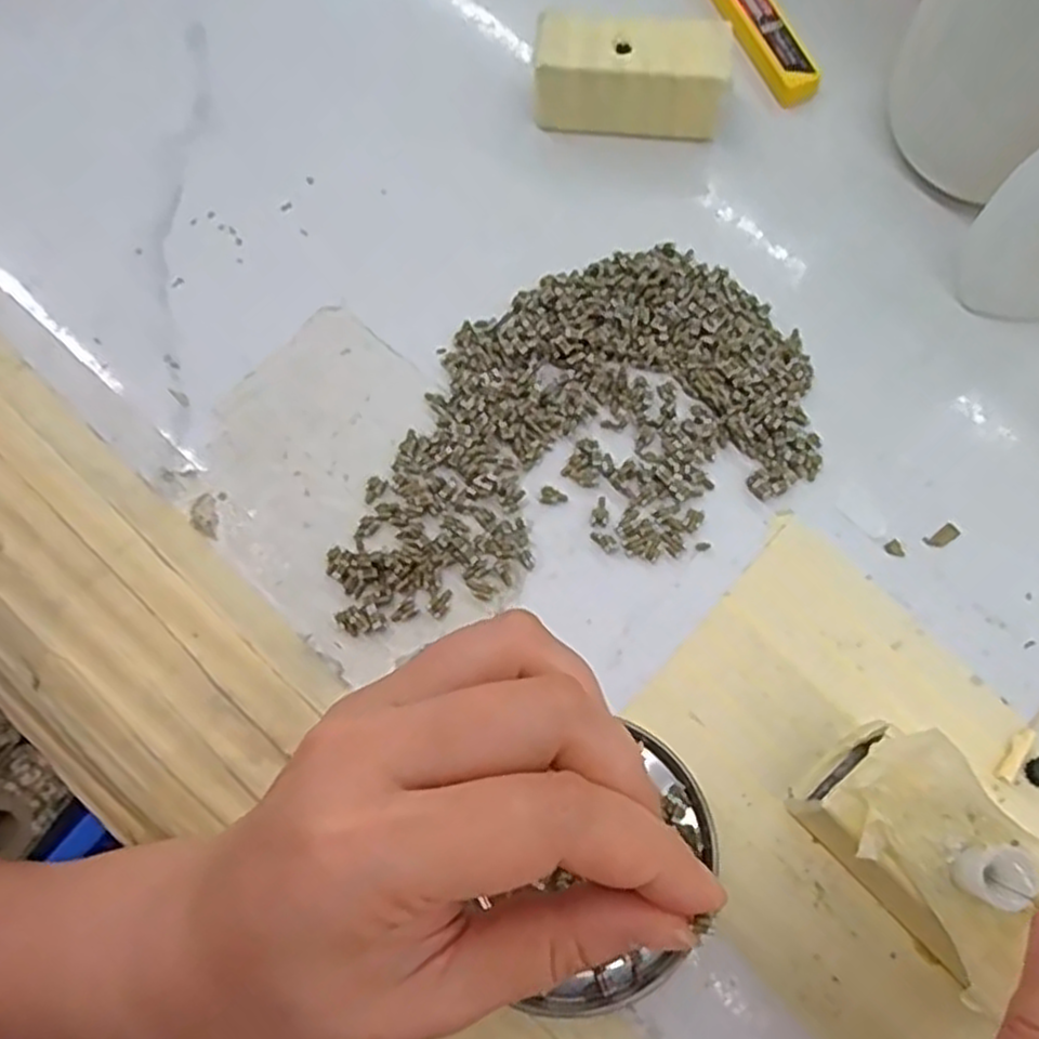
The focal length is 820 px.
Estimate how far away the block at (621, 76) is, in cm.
28.3
